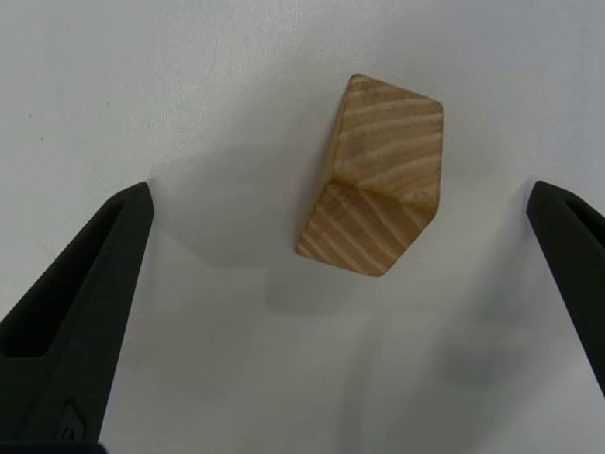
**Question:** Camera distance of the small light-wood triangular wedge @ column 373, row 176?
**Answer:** 4.2in

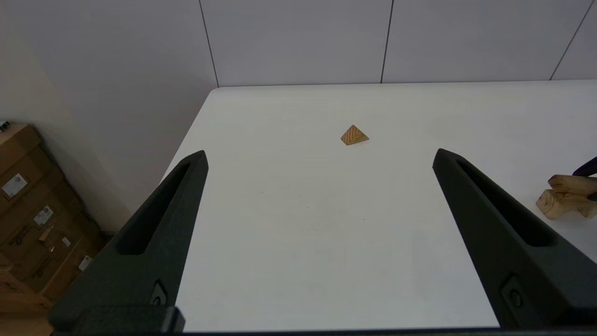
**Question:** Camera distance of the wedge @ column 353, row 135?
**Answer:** 21.4in

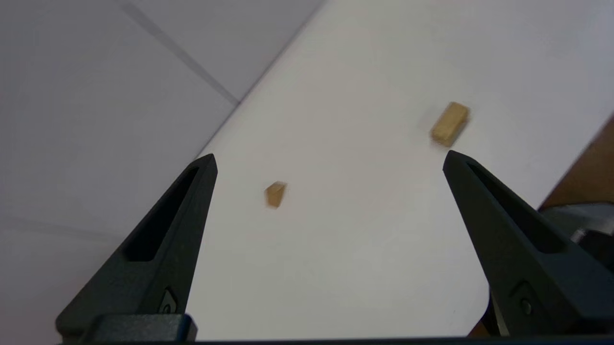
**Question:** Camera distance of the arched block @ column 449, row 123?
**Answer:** 18.2in

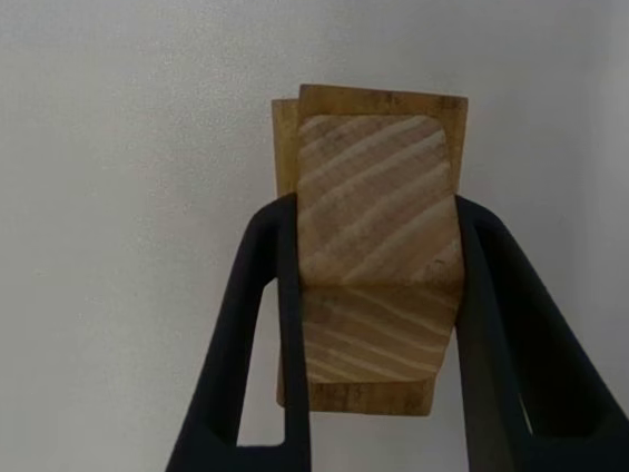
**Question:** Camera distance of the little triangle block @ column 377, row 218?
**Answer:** 4.3in

